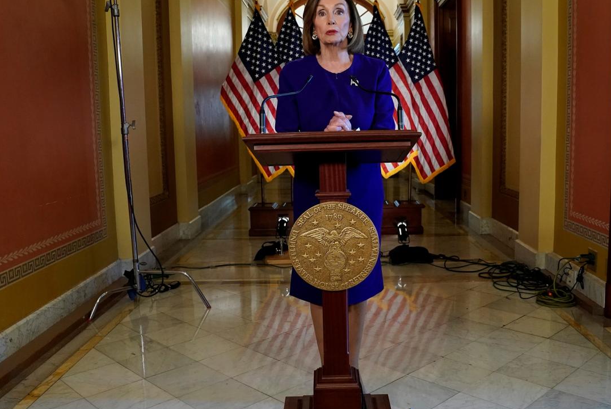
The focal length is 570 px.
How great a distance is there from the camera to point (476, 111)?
664cm

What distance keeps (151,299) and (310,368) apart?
1.75 m

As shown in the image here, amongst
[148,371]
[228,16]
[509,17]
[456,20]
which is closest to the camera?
[148,371]

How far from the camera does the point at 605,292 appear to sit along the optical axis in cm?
343

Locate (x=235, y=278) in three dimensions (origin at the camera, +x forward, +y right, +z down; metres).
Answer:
(4.73, -0.57, 0.61)

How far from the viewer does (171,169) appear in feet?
21.3

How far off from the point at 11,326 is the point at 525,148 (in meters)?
3.97

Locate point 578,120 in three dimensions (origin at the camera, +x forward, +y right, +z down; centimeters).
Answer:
(392, 195, -60)

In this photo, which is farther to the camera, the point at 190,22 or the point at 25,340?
the point at 190,22

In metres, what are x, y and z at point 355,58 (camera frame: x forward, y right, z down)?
(2.05, 0.18, -0.53)

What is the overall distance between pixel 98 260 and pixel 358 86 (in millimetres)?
3018

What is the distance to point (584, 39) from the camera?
3769mm

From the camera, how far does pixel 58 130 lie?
369cm

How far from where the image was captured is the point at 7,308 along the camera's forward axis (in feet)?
10.2

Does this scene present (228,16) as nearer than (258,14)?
No

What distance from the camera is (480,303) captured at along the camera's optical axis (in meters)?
3.84

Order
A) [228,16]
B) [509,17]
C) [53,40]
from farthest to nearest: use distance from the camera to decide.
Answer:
1. [228,16]
2. [509,17]
3. [53,40]

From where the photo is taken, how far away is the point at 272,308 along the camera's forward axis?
3.89 m

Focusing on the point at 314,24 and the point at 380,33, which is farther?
the point at 380,33

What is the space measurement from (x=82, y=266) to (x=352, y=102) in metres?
2.75

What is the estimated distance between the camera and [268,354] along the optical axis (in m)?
3.06

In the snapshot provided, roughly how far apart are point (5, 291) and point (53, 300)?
53 centimetres

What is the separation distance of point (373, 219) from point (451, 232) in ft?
15.8
